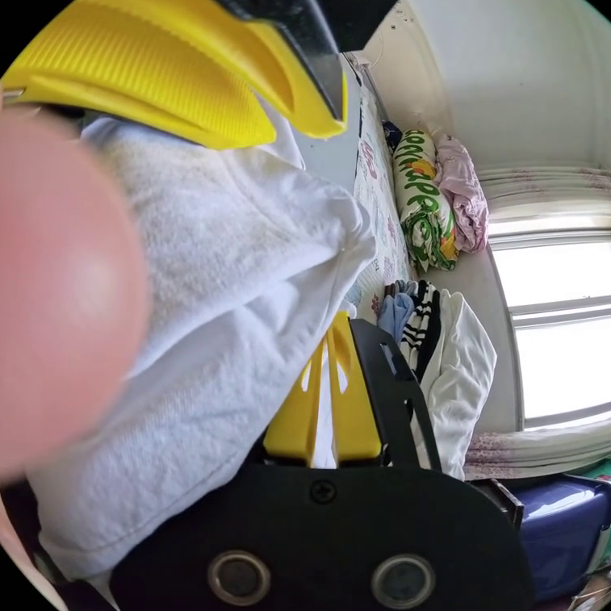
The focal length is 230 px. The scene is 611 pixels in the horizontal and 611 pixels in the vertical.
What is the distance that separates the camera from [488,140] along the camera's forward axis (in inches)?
52.91

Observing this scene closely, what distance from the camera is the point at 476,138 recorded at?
1.417 metres

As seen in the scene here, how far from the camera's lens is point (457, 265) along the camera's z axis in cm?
159.4

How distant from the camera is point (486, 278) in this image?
138.7 centimetres

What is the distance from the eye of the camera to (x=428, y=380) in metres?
0.449

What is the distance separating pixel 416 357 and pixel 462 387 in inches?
5.87

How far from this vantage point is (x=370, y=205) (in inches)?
24.47

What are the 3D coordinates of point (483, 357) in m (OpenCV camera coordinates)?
(0.490, 0.141, 0.502)

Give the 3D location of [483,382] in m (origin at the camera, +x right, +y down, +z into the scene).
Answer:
(0.490, 0.209, 0.489)

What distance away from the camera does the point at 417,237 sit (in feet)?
4.715

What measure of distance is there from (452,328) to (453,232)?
1288 millimetres

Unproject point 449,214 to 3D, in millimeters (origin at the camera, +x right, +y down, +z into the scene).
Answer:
(956, -634, 1283)

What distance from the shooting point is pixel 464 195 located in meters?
1.202

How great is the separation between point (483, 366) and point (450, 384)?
0.159 m

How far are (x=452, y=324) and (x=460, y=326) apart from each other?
0.025m

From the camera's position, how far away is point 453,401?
1.450 ft
